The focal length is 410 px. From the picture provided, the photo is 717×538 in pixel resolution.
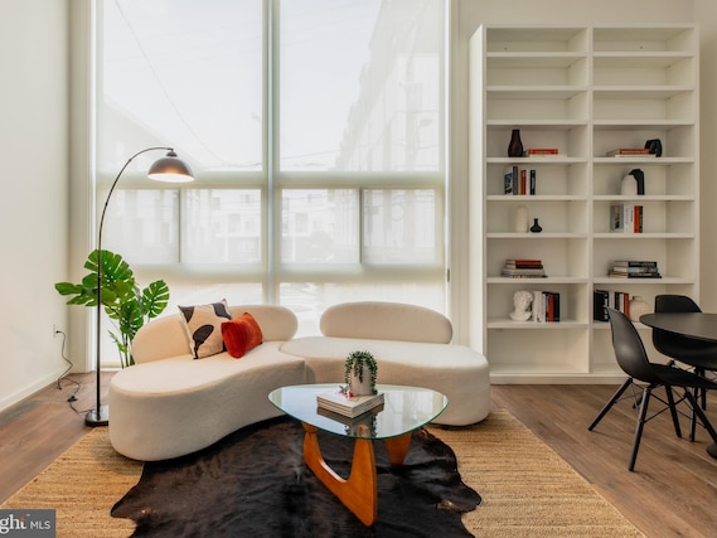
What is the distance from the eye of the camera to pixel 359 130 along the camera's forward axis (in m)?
3.97

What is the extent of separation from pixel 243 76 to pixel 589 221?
135 inches

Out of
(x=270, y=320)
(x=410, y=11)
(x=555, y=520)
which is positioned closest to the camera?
(x=555, y=520)

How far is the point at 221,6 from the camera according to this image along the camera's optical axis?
3955 mm

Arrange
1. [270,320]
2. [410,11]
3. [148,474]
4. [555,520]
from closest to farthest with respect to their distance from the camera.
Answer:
[555,520] → [148,474] → [270,320] → [410,11]

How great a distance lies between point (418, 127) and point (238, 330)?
8.34 feet

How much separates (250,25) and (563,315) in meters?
4.04

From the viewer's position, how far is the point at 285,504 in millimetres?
1771

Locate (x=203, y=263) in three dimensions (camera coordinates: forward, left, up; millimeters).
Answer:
(3993, 1484, 48)

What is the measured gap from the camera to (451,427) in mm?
2587

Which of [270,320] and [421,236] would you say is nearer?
[270,320]

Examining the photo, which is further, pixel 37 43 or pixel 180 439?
pixel 37 43

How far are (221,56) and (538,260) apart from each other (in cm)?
356

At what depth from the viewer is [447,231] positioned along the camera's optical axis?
391 centimetres

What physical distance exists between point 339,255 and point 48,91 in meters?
2.82

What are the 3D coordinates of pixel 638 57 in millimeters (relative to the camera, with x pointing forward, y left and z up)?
(3478, -2426, 1835)

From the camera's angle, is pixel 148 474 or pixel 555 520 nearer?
pixel 555 520

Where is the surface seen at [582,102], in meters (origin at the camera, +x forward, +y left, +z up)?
(3.50, -1.95, 1.44)

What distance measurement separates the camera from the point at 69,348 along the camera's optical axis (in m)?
3.88

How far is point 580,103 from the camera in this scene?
11.6 ft

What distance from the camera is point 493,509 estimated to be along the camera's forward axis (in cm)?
173

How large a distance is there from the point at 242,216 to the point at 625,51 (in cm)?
390

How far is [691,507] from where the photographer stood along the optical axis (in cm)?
175
